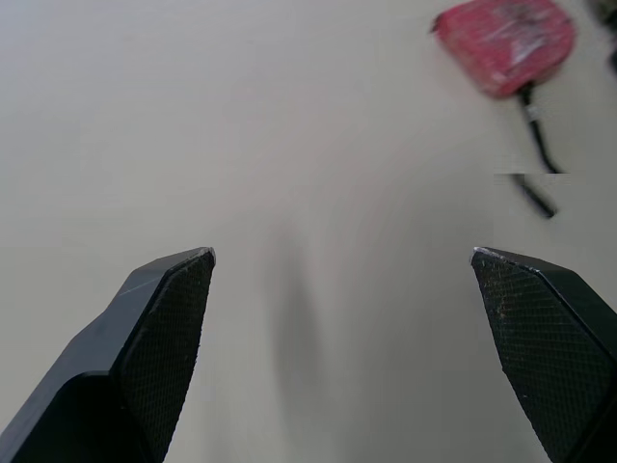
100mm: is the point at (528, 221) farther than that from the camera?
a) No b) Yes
b
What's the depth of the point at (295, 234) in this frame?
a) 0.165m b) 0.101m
a
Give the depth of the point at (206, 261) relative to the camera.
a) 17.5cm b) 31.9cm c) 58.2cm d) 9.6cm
d
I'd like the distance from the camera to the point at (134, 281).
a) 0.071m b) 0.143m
a
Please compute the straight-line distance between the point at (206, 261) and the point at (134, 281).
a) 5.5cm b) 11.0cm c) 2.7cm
c
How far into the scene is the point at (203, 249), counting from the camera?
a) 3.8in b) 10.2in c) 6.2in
a
